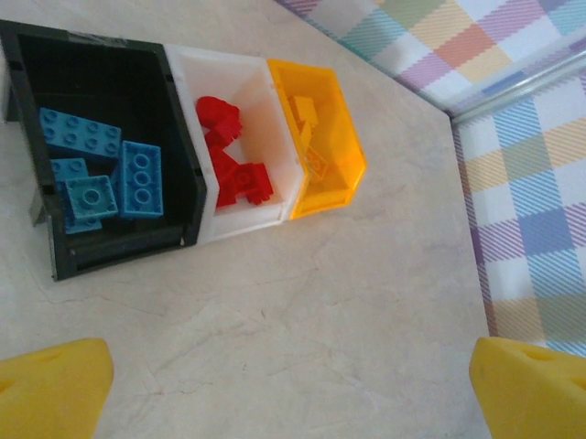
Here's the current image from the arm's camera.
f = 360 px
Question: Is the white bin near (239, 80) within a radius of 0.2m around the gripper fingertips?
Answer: No.

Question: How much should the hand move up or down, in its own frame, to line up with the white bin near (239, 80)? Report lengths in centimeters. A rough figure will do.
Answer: The gripper should go 4cm up.

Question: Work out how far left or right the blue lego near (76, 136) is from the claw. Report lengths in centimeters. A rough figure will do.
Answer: Roughly 18cm left.

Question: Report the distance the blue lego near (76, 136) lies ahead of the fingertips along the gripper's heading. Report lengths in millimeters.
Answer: It's 239mm.

